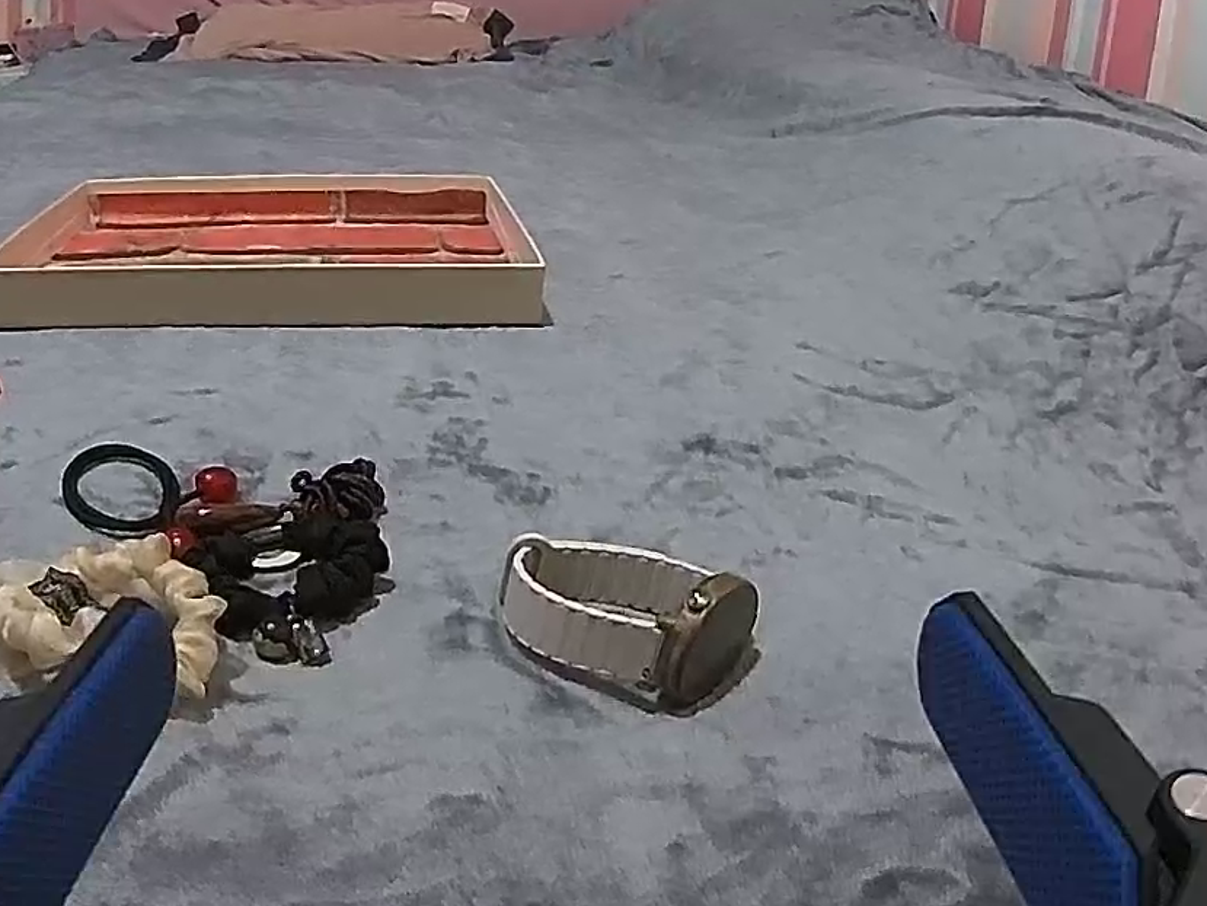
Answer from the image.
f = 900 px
<question>To keep a napkin apart from the cream scrunchie, which side of the photo, right or left, should it be placed on?</question>
<answer>right</answer>
<question>If x-coordinates increased from the right edge toward the left edge, would the white-strapped watch have a lower x-coordinate than the cream scrunchie?</question>
<answer>yes</answer>
